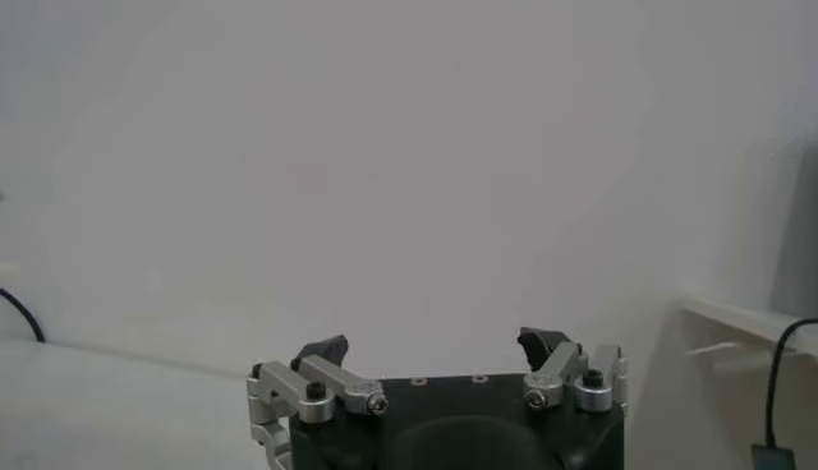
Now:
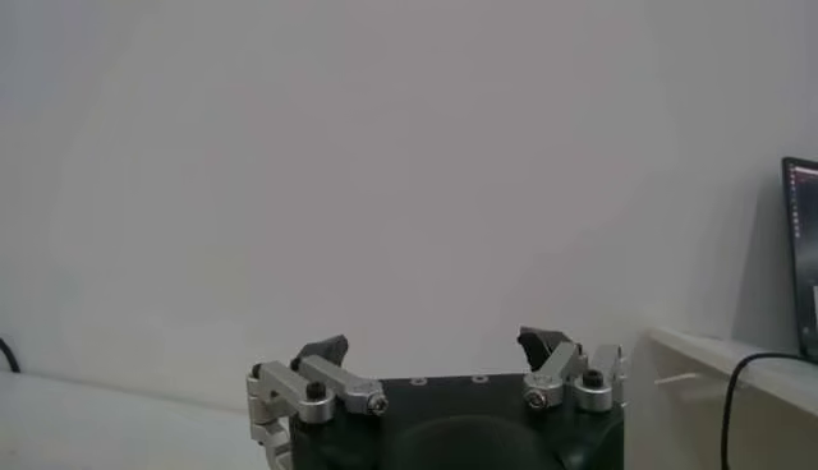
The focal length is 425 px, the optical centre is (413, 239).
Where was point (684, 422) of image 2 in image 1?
[716, 393]
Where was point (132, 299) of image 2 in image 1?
[150, 269]
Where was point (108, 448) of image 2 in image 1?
[132, 416]
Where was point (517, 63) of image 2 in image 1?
[545, 18]
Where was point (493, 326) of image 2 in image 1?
[519, 295]
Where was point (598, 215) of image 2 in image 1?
[630, 179]
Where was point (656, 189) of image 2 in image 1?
[692, 151]
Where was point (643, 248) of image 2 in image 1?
[677, 214]
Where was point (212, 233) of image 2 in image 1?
[229, 201]
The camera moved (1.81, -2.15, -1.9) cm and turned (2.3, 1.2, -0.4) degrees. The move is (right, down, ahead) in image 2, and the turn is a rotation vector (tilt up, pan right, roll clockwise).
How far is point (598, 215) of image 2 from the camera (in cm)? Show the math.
In image 1: (630, 179)
Lens distortion: small
With the camera's turn undone = (630, 179) rotated by (-2.3, -1.2, 0.4) degrees = (618, 198)
Disparity in x = 618 - 598 = 20 px
Pixels from centre = 618 - 413 = 205 px
Depth = (focal length * move right - pixels from centre * move ahead) / disparity = (425 * 1.81 - 205 * (-1.9)) / 20 = (769.25 - (-389.5)) / 20 = 1158.75 / 20 = 57.9 cm
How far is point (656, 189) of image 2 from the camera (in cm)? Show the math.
In image 1: (692, 151)
Lens distortion: small
With the camera's turn undone = (692, 151) rotated by (-2.3, -1.2, 0.4) degrees = (678, 172)
Disparity in x = 678 - 656 = 22 px
Pixels from centre = 678 - 413 = 265 px
Depth = (focal length * move right - pixels from centre * move ahead) / disparity = (425 * 1.81 - 265 * (-1.9)) / 22 = (769.25 - (-503.5)) / 22 = 1272.75 / 22 = 57.9 cm
